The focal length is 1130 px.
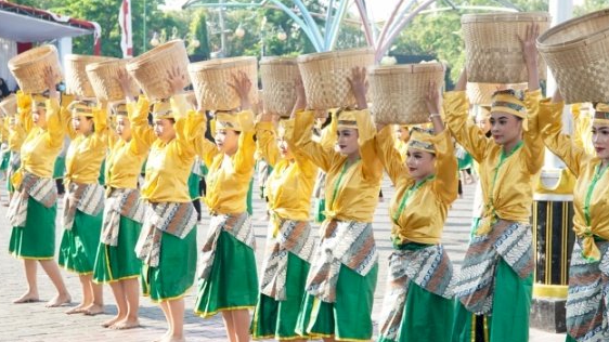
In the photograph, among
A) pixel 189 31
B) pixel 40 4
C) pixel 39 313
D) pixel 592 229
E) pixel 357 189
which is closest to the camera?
pixel 592 229

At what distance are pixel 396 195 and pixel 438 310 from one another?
67 cm

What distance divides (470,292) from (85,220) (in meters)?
4.42

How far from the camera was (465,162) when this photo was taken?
21.3m

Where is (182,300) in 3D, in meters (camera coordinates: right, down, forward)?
(-0.89, 0.94, 8.23)

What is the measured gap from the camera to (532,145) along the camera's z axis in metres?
5.89

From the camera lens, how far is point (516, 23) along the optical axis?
5812 millimetres

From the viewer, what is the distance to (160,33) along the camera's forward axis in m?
57.3

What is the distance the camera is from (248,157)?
24.7 ft

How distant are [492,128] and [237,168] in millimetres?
2088

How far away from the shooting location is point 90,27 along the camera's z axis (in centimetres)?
2973

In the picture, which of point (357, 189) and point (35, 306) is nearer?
point (357, 189)

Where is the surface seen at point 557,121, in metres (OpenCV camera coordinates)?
(1.28, -0.25, 5.74)

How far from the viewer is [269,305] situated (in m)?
7.33

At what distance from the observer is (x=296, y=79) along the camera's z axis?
7028mm

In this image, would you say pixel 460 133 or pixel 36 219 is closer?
pixel 460 133

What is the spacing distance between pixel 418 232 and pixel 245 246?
199 cm

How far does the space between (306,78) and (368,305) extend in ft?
4.39

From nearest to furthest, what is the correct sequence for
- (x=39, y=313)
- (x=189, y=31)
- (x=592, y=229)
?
(x=592, y=229), (x=39, y=313), (x=189, y=31)

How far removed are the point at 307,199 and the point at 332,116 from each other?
84cm

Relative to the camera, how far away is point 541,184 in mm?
8563

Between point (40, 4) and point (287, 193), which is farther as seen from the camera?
point (40, 4)

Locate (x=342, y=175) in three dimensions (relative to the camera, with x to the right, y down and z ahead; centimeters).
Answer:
(22, 3, 648)
